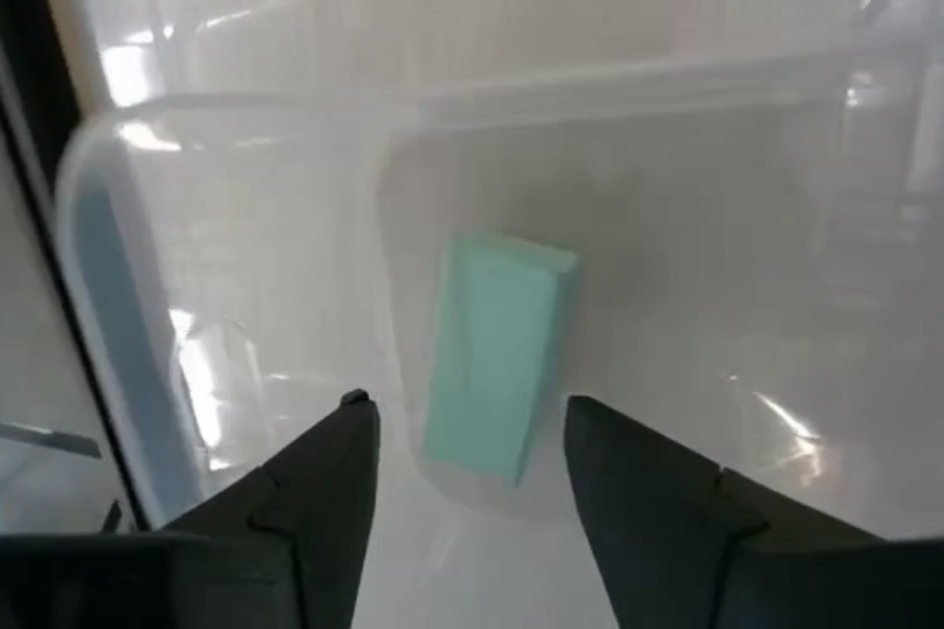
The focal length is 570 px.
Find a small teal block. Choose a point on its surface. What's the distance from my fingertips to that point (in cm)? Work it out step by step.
Where the fingertips would meet: pixel (475, 418), depth ~ 11.0 cm
Small teal block: pixel (506, 299), depth ~ 13.9 cm
Forward = object depth - fingertip depth = 13.9 - 11.0 = 2.9 cm
Right of the fingertips ~ 1.0 cm
Down from the fingertips ~ -2.4 cm
Distance = sqrt(forward**2 + right**2 + down**2) = sqrt(2.9**2 + 1.0**2 + (-2.4)**2) = 3.9 cm
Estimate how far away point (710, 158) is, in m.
0.126
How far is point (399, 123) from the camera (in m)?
0.153
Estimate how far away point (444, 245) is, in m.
0.160
